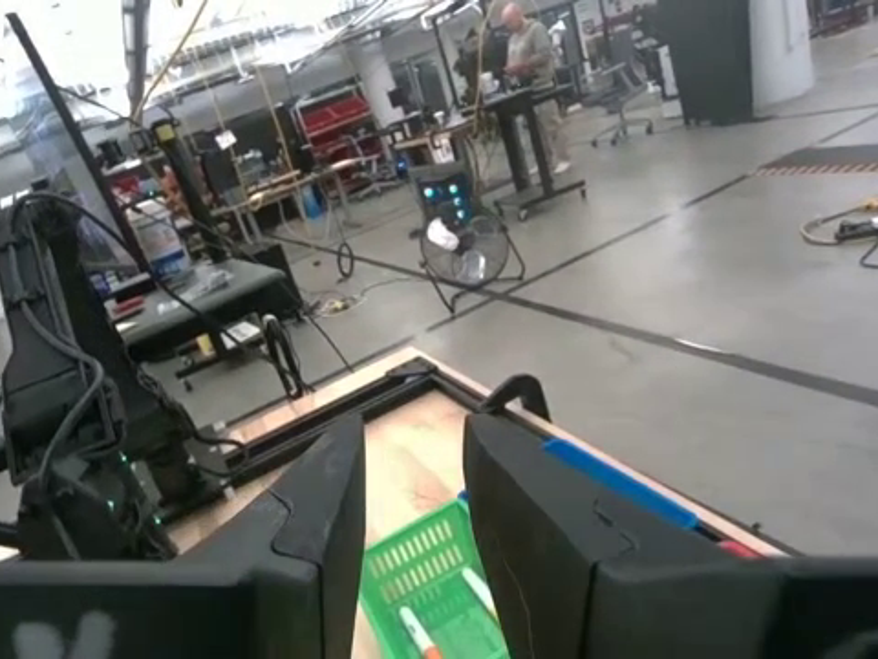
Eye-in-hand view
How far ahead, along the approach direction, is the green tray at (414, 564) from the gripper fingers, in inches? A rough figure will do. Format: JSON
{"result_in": 12}

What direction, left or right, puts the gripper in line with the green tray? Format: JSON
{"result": "right"}

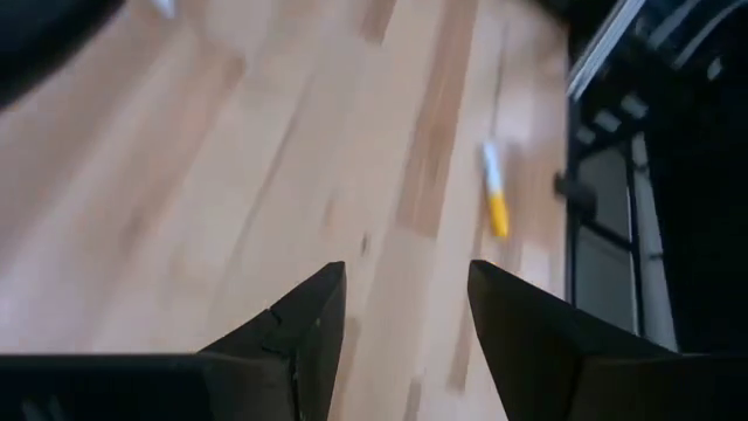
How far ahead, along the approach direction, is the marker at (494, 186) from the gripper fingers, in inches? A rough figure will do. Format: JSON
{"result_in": 9}

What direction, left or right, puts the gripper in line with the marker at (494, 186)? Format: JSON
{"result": "right"}

